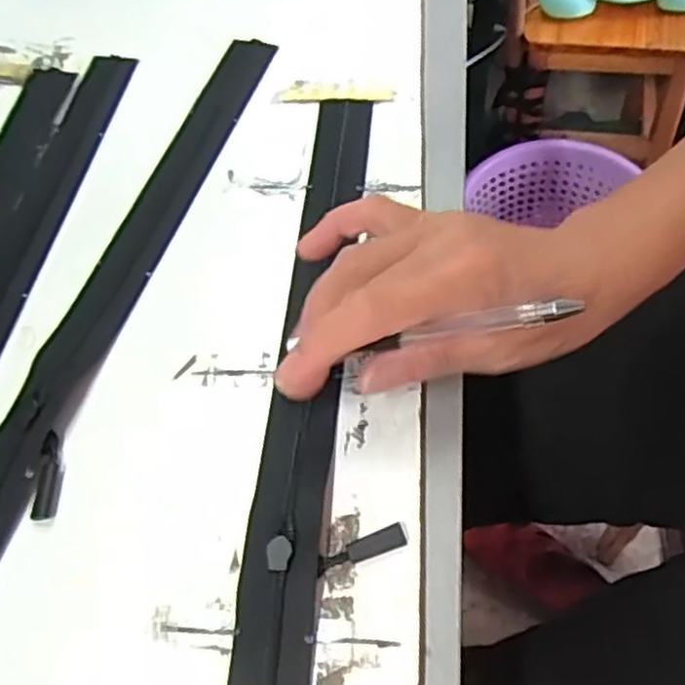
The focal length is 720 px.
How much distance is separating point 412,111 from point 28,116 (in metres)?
0.23

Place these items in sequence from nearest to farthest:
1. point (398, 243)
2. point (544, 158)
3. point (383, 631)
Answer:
1. point (383, 631)
2. point (398, 243)
3. point (544, 158)

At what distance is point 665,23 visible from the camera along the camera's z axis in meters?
0.88

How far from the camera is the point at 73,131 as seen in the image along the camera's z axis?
43.5 cm

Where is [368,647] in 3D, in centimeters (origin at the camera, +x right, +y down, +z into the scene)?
(1.0, 11.7, 27.2)

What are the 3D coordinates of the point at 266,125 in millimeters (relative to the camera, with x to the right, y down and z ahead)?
(-42, -123, 418)

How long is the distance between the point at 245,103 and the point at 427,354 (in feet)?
0.72

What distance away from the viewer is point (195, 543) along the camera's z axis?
0.30m

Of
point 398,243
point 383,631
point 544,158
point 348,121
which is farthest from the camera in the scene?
point 544,158

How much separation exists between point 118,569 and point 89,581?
0.01m

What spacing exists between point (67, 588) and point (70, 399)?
0.08 m

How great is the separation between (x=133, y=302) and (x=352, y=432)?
0.437 ft

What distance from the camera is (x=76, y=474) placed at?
32.0cm

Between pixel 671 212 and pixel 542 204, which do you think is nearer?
pixel 671 212

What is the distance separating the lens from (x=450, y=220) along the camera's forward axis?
310 millimetres

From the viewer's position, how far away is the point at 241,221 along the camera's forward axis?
389 mm

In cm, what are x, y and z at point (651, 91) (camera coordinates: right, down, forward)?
(48.0, -39.0, 110.7)

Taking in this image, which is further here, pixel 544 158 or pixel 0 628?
pixel 544 158

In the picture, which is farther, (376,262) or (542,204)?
(542,204)

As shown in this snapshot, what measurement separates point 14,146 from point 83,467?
0.22 metres

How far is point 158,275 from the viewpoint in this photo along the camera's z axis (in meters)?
0.37

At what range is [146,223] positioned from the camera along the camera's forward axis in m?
0.39

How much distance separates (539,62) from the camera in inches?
36.53
